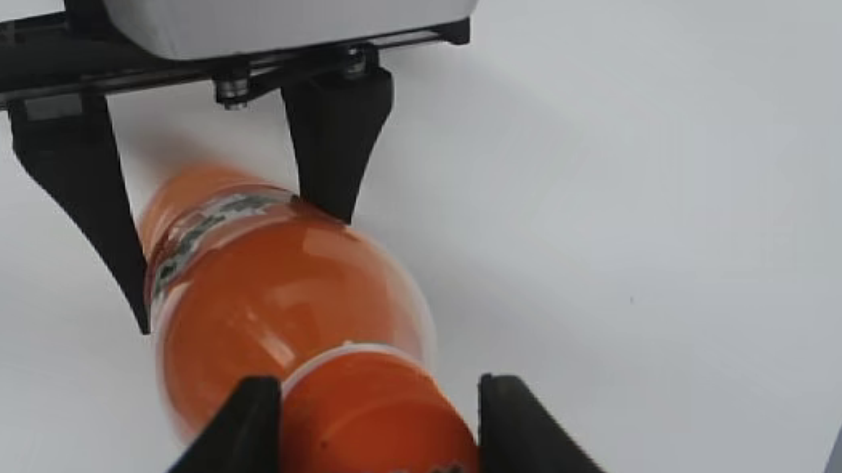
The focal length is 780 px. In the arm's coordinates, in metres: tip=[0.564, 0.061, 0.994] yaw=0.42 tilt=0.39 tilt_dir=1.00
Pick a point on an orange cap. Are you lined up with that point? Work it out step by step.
Orange cap: pixel (377, 452)
Spot straight below the gripper: (382, 440)
Error right in the image: about -0.004 m
Error up in the image: about 0.003 m
Image right, in the arm's axes = (cos(yaw), sin(yaw)) = (cos(0.42), sin(0.42)) = (0.913, 0.408)
Image up, in the arm's axes = (-sin(yaw), cos(yaw)) = (-0.408, 0.913)
Move = error right * image right + error up * image up = -0.004 * (0.913, 0.408) + 0.003 * (-0.408, 0.913) = (-0.005, 0.001) m
Goal = tip + move = (0.564, 0.061) + (-0.005, 0.001) = (0.559, 0.062) m
Distance to move = sqrt((-0.005)^2 + 0.001^2) = 0.005 m
Lined up (within 0.02 m)? 0.005 < 0.02, so yes
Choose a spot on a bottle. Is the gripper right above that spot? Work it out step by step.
Bottle: pixel (263, 287)
Spot straight below the gripper: (382, 440)
Error right in the image: about -0.009 m
Error up in the image: about 0.015 m
Image right, in the arm's axes = (cos(yaw), sin(yaw)) = (cos(0.42), sin(0.42)) = (0.913, 0.408)
Image up, in the arm's axes = (-sin(yaw), cos(yaw)) = (-0.408, 0.913)
Move = error right * image right + error up * image up = -0.009 * (0.913, 0.408) + 0.015 * (-0.408, 0.913) = (-0.014, 0.010) m
Goal = tip + move = (0.564, 0.061) + (-0.014, 0.010) = (0.550, 0.071) m
Distance to move = sqrt((-0.014)^2 + 0.010^2) = 0.017 m
Lined up (within 0.02 m)? 0.017 < 0.02, so yes
